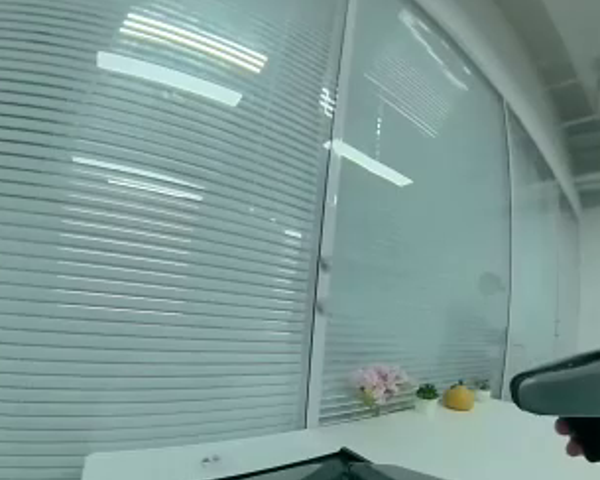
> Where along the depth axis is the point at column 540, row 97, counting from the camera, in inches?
~74.5 inches
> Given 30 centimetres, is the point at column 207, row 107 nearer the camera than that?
No
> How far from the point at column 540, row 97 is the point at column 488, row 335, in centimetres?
~211.0 centimetres
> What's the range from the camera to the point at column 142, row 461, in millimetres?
~340 millimetres
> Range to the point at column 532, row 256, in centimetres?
~132.7 centimetres
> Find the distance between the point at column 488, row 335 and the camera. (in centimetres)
~96.9 centimetres
